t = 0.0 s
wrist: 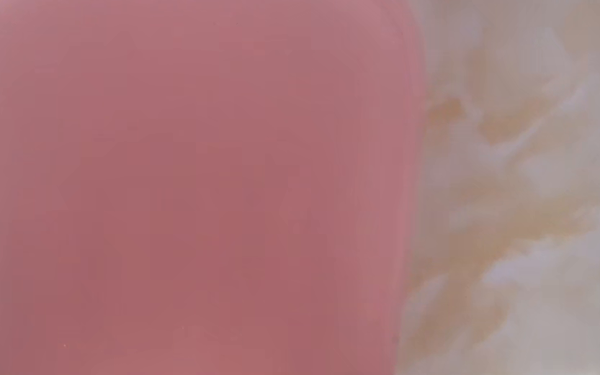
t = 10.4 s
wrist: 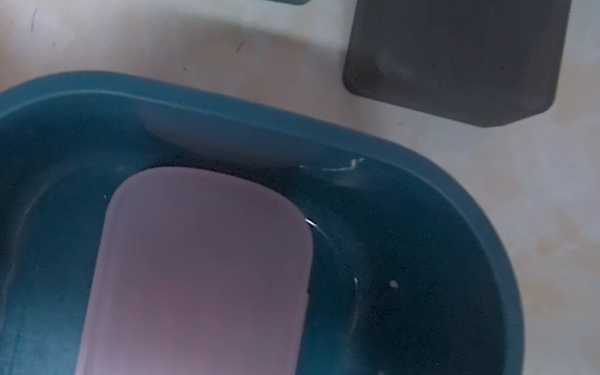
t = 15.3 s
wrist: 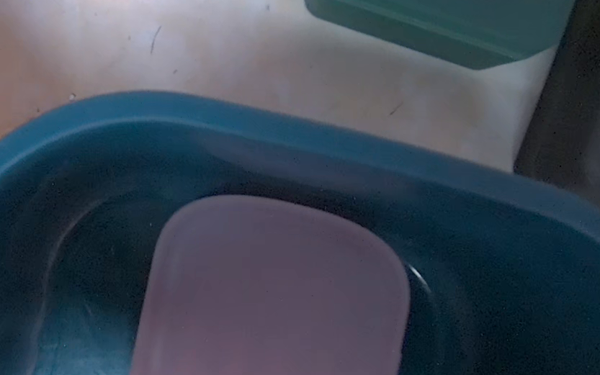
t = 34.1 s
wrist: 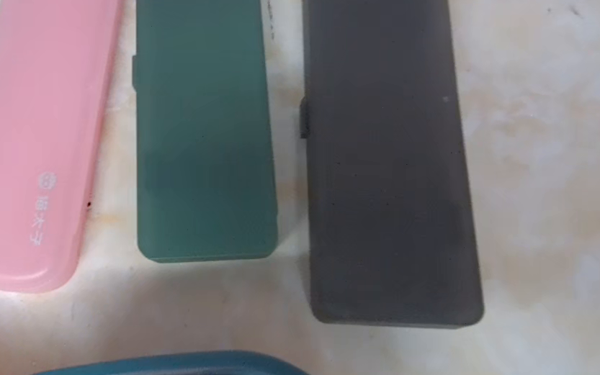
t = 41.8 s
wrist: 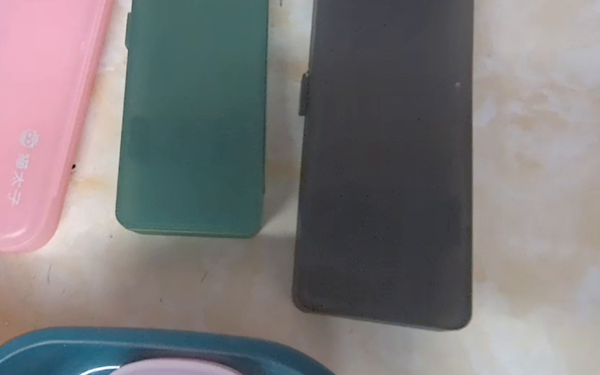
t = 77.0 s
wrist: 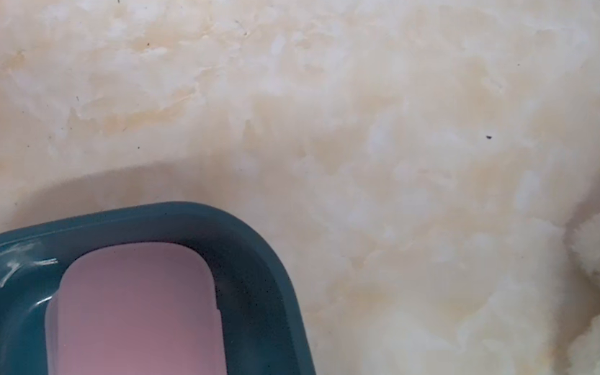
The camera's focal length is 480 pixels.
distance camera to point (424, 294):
11.5 in.
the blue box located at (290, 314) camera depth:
8.2 in.
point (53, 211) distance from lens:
10.4 in.
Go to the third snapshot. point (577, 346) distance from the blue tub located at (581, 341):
0.1 in.
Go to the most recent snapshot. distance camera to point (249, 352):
10.0 in.
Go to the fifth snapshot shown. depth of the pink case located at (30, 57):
9.5 in.
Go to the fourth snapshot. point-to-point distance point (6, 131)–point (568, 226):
11.7 in.
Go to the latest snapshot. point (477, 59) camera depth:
13.9 in.
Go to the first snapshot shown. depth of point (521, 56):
4.2 in.
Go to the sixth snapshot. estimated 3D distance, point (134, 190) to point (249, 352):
4.3 in.
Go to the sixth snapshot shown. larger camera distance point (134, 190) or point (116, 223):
Point (134, 190).
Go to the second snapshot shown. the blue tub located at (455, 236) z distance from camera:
6.3 in.
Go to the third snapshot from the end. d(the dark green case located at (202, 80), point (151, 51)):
1.4 in.
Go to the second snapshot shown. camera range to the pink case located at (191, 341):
6.6 in.
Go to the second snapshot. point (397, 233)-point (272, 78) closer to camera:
Point (397, 233).
